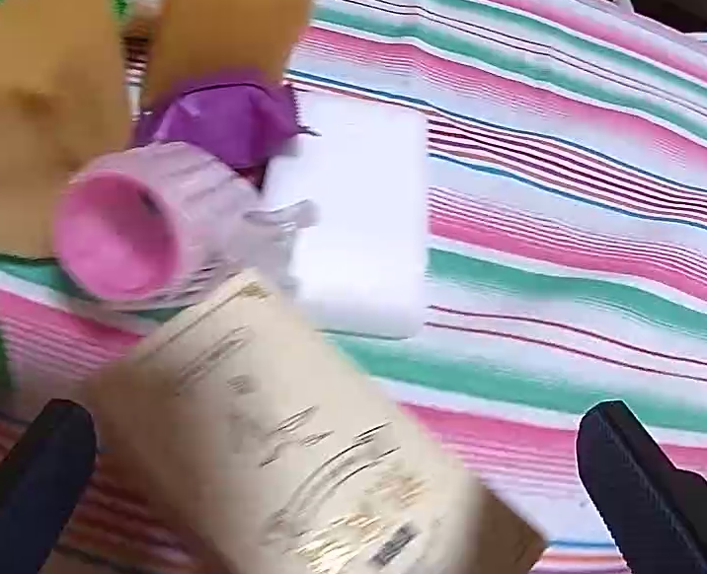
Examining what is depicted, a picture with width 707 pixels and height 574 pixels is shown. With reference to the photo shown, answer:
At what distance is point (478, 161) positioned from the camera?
245 millimetres

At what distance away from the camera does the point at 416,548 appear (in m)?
0.11

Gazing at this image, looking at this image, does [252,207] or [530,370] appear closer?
[252,207]

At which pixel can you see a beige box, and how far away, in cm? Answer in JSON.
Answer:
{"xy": [329, 486], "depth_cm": 11.6}

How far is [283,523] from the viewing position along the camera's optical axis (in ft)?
0.36

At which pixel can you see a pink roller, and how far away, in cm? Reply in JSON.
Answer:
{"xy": [141, 240], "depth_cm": 13.2}

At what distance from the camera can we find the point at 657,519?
79mm

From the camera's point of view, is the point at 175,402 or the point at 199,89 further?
the point at 199,89

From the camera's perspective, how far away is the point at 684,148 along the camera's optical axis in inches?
11.17

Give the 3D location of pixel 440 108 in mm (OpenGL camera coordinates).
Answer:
(39, 78, -259)

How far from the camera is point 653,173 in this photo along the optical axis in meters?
0.27

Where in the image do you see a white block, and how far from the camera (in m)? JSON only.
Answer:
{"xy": [358, 220], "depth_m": 0.195}

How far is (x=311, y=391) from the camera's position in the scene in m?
0.13

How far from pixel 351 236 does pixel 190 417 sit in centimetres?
9.0

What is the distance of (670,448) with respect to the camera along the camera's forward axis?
190 millimetres

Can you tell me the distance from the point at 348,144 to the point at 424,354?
0.256ft

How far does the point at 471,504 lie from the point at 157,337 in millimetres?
75

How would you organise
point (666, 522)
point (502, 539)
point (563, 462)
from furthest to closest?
point (563, 462) > point (502, 539) > point (666, 522)

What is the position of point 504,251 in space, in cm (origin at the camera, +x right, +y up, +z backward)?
(5.6, 1.3, -22.3)

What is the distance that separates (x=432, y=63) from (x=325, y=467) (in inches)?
8.50
